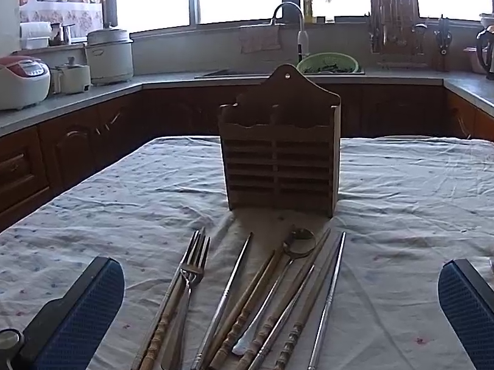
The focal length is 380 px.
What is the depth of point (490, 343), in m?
0.072
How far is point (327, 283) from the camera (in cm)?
33.7
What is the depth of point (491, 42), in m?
1.461
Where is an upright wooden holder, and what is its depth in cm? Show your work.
Location: (280, 153)
Endpoints: (275, 210), (282, 66)
Size in the image = √((282 − 275)² + (210 − 66)²) = 144 px
Actual size ≈ 19.5 cm
Depth = focal length × actual size ÷ size in the image = 380 × 19.5 ÷ 144 = 51.5 cm
